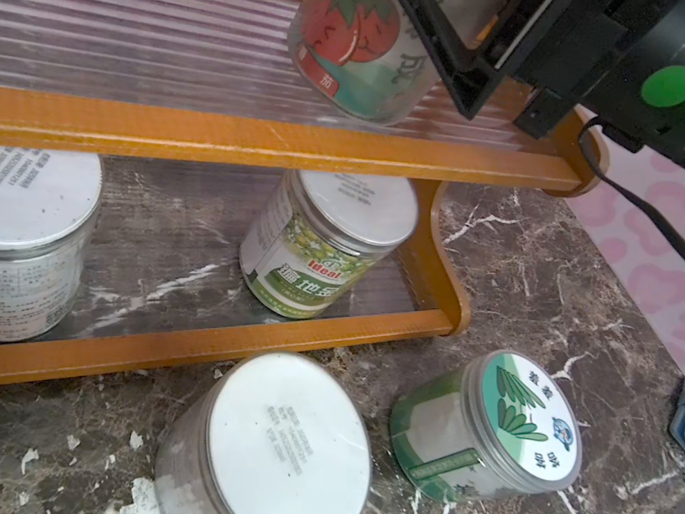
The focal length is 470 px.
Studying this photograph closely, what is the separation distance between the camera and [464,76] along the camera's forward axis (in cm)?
19.7

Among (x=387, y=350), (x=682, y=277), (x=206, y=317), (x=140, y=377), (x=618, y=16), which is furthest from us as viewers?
(x=682, y=277)

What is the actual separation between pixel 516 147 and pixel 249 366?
223 mm

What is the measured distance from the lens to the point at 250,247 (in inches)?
13.08

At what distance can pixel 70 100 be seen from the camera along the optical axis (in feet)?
0.516

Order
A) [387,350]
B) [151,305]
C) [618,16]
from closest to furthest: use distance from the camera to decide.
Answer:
[618,16]
[151,305]
[387,350]

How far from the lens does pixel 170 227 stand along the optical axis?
33.9cm

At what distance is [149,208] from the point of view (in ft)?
1.098

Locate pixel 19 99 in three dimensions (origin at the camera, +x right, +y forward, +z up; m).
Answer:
(-0.114, 0.145, 0.054)

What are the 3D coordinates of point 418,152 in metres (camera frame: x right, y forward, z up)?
(0.036, 0.268, 0.051)

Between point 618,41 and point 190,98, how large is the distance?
150 millimetres

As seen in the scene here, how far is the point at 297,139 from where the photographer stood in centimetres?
21.9

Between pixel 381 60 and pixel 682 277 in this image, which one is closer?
pixel 381 60

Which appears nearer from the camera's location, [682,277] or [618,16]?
[618,16]

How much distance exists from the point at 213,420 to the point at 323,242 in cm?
12.4

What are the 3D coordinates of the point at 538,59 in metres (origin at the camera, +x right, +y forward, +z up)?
(0.061, 0.180, 0.061)

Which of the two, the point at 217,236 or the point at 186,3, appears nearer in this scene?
the point at 186,3

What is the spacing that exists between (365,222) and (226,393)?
0.418ft

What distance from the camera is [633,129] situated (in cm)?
20.9

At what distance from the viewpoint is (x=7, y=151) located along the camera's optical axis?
17.7 centimetres

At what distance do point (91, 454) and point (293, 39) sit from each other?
0.246m

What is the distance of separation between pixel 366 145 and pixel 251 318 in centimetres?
15.8

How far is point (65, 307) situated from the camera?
235 millimetres
